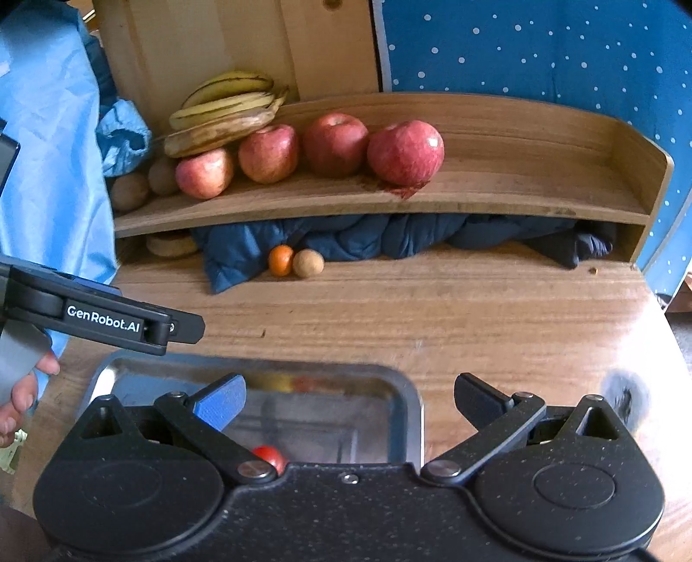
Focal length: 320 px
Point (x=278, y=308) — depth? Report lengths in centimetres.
28.8 centimetres

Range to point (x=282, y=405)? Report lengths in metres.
0.223 metres

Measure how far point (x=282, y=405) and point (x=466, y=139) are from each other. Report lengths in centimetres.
31.2 centimetres

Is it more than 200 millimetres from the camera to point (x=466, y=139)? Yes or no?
yes

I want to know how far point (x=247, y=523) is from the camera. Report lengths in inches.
1.6 inches

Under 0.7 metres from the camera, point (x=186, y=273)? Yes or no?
yes

